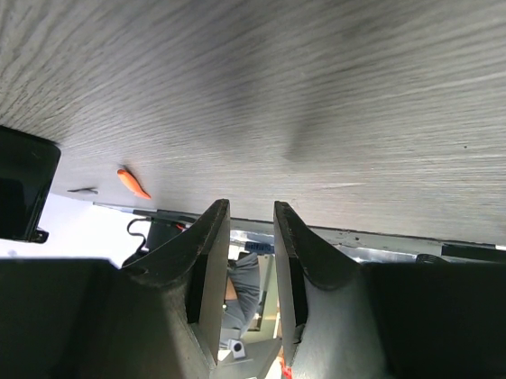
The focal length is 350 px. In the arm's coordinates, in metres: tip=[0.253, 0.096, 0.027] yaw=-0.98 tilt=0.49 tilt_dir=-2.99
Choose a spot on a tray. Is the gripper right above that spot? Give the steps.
Tray: at (3, 181)
Spot straight below the gripper: (258, 167)
Offset right in the image ≈ -0.120 m
Offset up in the image ≈ -0.018 m
Image right, in the arm's axes = (cos(yaw), sin(yaw)) = (cos(-0.98), sin(-0.98)) = (0.557, -0.830)
Image up, in the arm's axes = (-sin(yaw), cos(yaw)) = (0.830, 0.557)
Move = offset right × image right + offset up × image up = -0.120 × (0.557, -0.830) + (-0.018) × (0.830, 0.557) = (-0.082, 0.090) m
Goal = tip + move = (0.253, 0.096) + (-0.082, 0.090) = (0.171, 0.186) m
Distance to move = √((-0.082)² + 0.090²) = 0.122 m
Lined up (within 0.02 m)? 0.122 ≥ 0.02, so no
